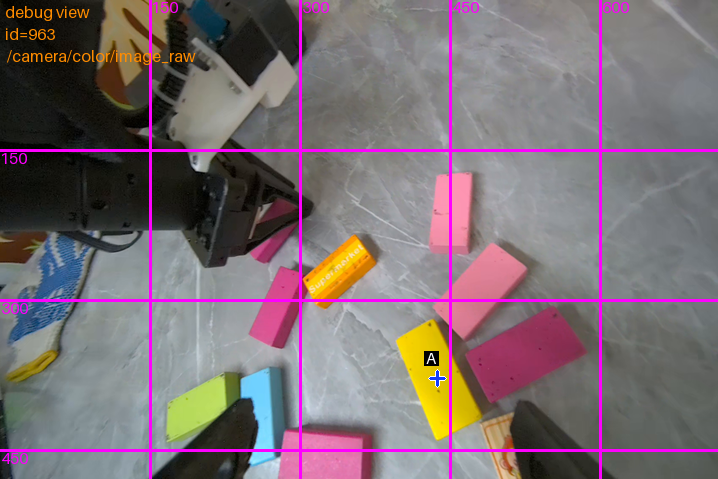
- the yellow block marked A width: 0.03 m
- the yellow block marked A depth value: 0.18 m
